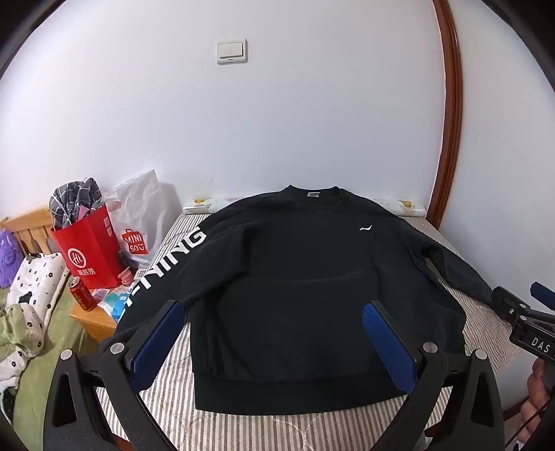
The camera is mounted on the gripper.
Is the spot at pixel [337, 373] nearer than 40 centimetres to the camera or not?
Yes
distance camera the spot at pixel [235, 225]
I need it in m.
I'd estimate 0.506 metres.
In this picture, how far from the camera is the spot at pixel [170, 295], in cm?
Looks like 33.6 centimetres.
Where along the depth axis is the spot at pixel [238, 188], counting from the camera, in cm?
63.5 centimetres, roughly.
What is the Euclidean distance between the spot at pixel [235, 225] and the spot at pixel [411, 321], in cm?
Around 42.6 centimetres.
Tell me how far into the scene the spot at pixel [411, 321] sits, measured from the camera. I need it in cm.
Maybe 27.0 centimetres.
